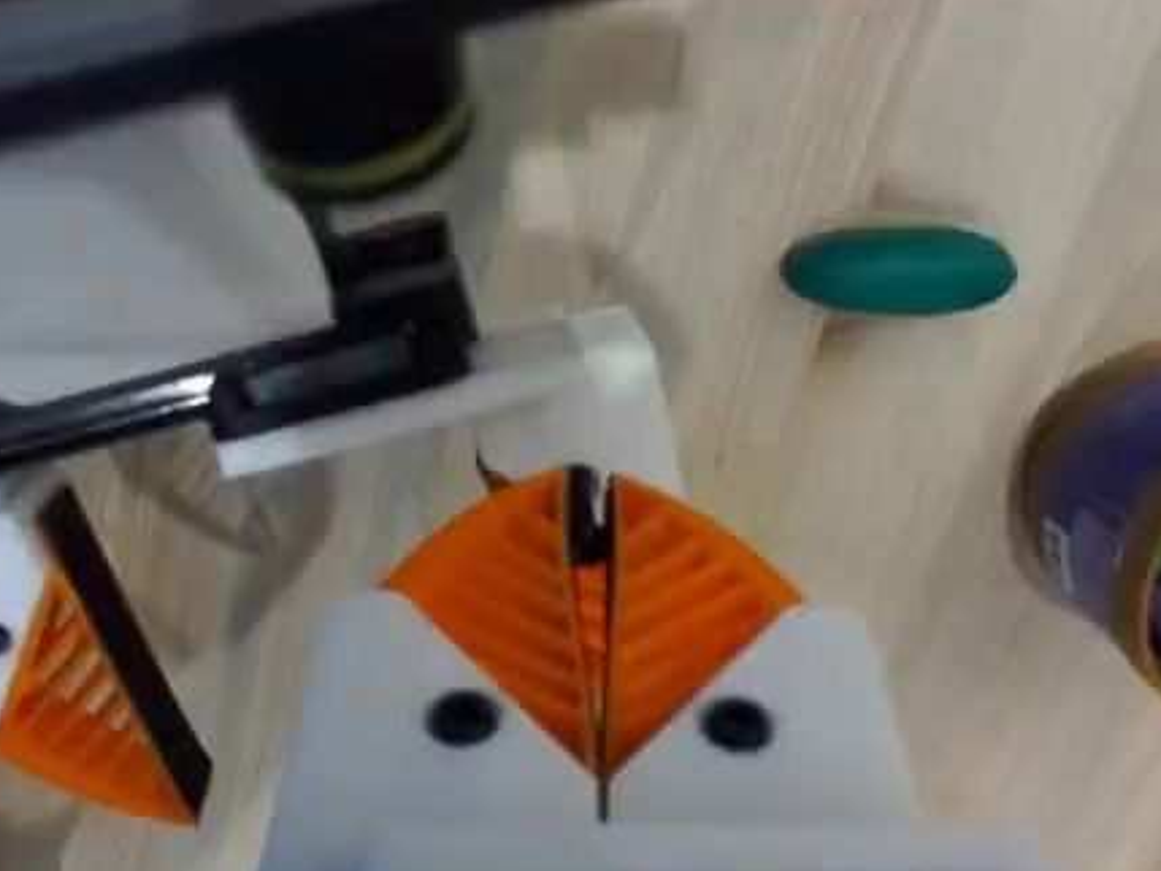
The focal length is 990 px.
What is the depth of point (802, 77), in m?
0.366
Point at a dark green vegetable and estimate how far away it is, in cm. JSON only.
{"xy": [894, 266], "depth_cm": 36.9}
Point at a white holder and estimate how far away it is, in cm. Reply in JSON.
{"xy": [569, 377], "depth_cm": 19.3}
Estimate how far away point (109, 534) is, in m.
0.391
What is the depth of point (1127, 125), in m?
0.393
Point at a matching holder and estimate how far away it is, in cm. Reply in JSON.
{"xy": [1105, 509], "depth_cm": 37.8}
